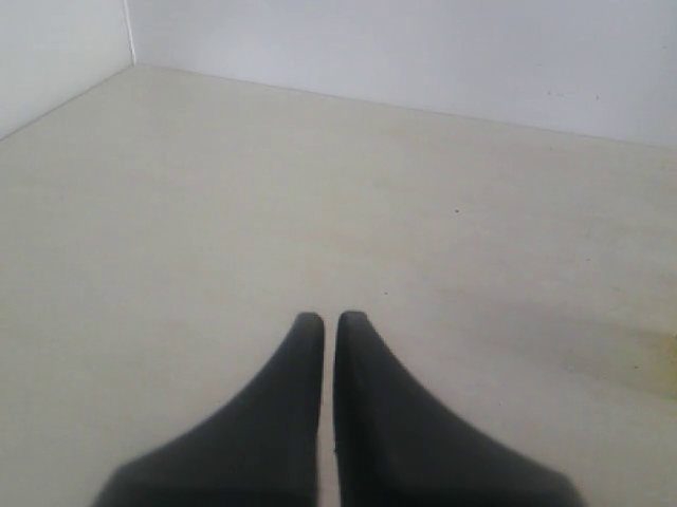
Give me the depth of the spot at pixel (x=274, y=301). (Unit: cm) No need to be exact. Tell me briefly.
The range from the camera to the spot at pixel (x=274, y=301) is 37 centimetres.
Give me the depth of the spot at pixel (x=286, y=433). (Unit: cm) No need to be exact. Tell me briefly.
The range from the camera to the spot at pixel (x=286, y=433) is 7 centimetres.
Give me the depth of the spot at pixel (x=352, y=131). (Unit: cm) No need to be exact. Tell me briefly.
The range from the camera to the spot at pixel (x=352, y=131) is 61 centimetres.
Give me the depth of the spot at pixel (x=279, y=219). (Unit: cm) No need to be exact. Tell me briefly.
The range from the camera to the spot at pixel (x=279, y=219) is 45 centimetres.
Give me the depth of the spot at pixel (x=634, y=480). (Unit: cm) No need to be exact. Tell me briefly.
The range from the camera to the spot at pixel (x=634, y=480) is 28 centimetres.
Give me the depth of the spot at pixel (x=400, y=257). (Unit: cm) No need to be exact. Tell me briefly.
The range from the camera to the spot at pixel (x=400, y=257) is 42 centimetres.
